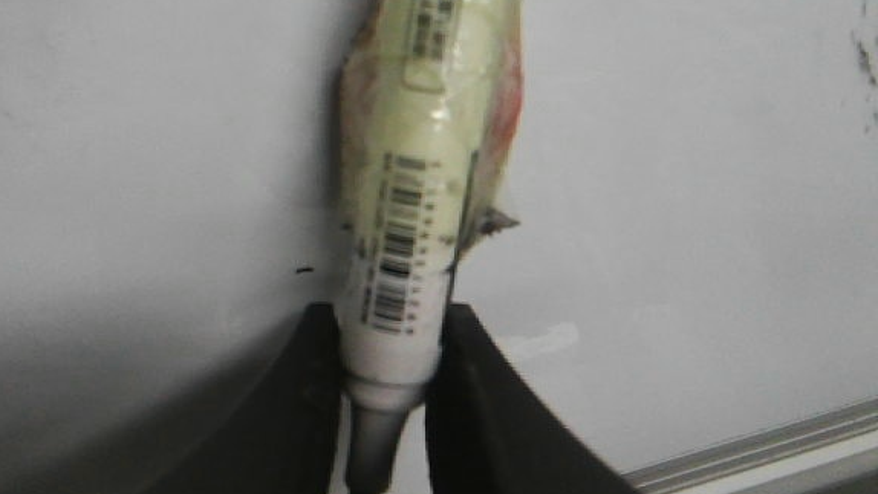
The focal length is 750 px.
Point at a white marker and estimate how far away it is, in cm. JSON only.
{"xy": [427, 89], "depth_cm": 9.5}
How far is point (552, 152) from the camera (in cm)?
13.6
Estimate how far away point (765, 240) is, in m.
0.154
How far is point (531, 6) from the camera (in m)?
0.124
